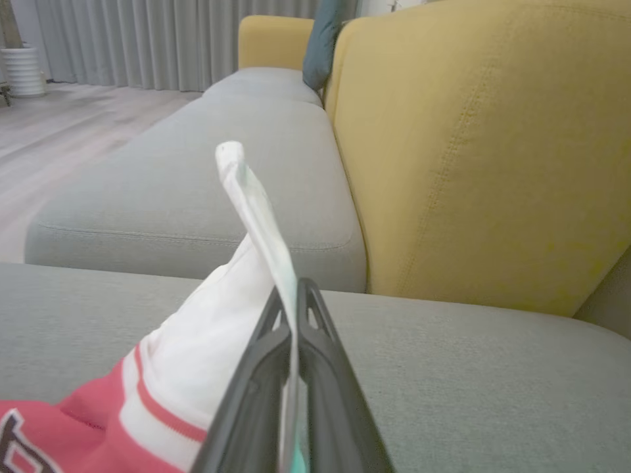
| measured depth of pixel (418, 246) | 44.5 centimetres |
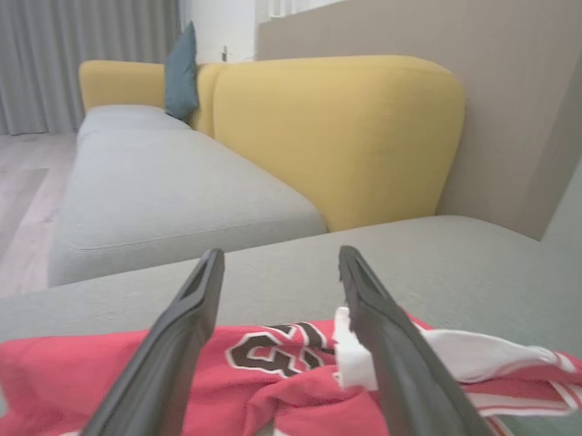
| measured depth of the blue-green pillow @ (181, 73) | 164.4 centimetres |
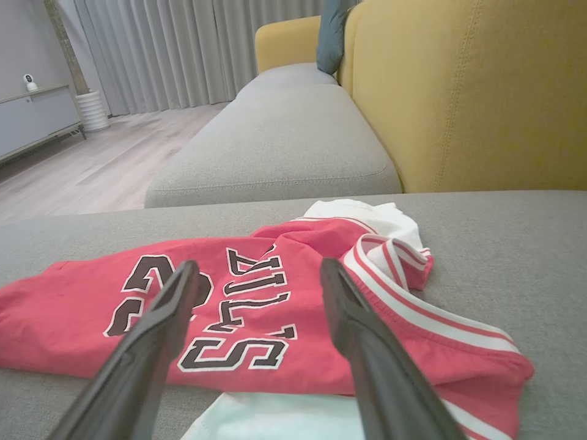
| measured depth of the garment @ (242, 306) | 23.3 centimetres |
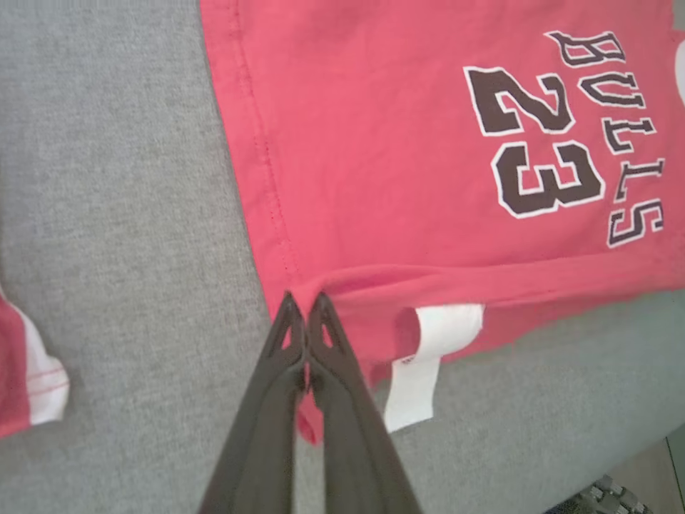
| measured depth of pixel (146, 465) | 11.9 centimetres |
